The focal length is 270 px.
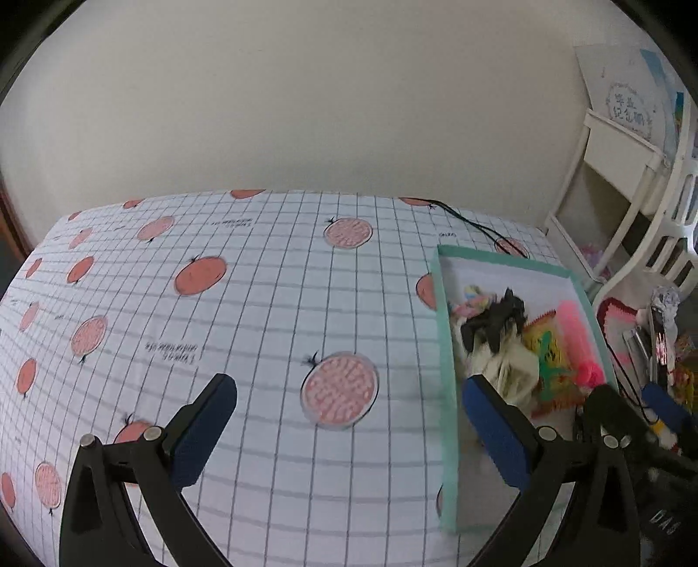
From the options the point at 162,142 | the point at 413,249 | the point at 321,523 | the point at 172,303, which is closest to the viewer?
the point at 321,523

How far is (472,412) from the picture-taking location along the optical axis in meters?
0.094

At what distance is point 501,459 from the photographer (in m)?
0.067

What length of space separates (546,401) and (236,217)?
461mm

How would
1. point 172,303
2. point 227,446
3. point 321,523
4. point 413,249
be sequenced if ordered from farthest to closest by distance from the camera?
1. point 413,249
2. point 172,303
3. point 227,446
4. point 321,523

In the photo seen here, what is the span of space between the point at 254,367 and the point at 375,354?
111mm

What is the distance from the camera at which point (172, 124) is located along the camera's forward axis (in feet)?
1.172

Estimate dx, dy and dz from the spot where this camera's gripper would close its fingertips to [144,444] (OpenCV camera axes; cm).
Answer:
(-5.9, 0.8, -7.7)

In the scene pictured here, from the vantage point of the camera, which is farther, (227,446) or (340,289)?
(340,289)

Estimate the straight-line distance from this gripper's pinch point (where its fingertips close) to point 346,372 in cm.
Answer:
10.3

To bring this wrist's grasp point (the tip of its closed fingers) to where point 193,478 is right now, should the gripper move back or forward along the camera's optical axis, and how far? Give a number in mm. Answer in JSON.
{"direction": "back", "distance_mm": 71}

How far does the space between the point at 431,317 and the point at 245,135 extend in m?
0.442

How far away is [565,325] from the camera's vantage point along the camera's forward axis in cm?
23.0

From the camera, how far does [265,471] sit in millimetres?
168

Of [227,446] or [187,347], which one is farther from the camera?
[187,347]

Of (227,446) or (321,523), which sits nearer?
(321,523)

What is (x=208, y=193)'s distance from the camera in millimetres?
419

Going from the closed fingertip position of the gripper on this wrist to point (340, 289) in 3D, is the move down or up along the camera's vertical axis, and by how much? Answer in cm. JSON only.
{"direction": "up", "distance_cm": 4.5}

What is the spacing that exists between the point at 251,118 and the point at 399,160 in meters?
0.283

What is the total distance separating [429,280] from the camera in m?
0.308

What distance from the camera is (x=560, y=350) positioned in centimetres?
19.9

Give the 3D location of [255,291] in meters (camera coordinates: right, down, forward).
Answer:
(-0.100, -0.008, 0.282)

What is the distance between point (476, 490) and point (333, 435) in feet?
0.428

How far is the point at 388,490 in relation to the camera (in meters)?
0.164

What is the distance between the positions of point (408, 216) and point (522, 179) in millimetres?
306

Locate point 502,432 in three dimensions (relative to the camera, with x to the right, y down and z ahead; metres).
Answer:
(0.051, 0.044, 0.070)

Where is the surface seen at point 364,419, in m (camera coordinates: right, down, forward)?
(0.014, 0.098, 0.203)
